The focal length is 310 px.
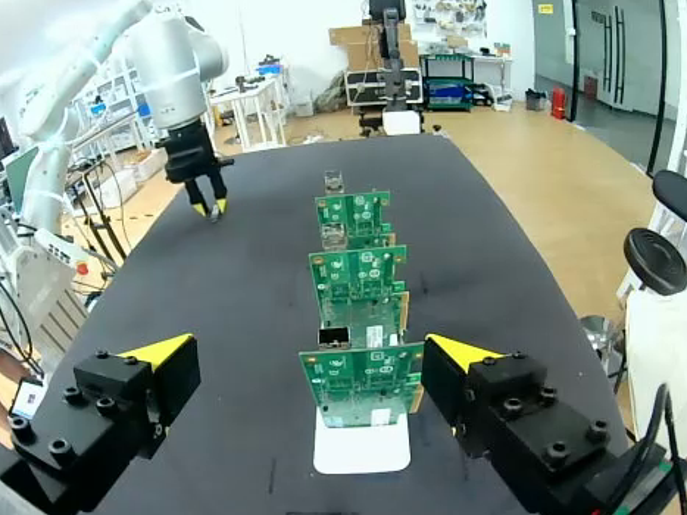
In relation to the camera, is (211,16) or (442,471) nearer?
(442,471)

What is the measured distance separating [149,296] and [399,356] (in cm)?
39.8

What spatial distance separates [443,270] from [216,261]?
0.326 metres

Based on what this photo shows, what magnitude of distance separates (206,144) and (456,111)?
3782 mm

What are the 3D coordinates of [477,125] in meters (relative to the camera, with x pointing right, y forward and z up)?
(1.505, 2.987, 1.416)

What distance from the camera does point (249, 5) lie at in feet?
9.469

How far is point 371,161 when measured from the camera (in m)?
0.659

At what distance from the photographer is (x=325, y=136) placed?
301.6cm

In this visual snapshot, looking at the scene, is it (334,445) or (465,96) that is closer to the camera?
(334,445)

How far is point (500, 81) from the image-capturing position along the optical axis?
140.51 inches

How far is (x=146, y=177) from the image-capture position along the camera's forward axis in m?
2.910

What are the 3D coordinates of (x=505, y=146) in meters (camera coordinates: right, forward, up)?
(1.549, 2.519, 1.010)

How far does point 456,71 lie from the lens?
343.4cm

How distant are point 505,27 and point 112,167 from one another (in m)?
5.787

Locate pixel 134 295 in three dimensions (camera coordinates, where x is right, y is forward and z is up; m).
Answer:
(-0.318, 0.398, -0.064)

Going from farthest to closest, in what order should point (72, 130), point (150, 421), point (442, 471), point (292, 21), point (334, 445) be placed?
point (292, 21) → point (72, 130) → point (334, 445) → point (442, 471) → point (150, 421)

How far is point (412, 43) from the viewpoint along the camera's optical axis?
2759 millimetres

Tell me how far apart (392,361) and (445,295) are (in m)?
0.224

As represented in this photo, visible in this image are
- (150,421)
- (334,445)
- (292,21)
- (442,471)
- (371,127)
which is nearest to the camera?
(150,421)

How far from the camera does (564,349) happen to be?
0.263 meters

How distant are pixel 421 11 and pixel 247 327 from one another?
14.469 ft

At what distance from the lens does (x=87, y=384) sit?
5.9cm

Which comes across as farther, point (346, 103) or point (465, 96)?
point (346, 103)
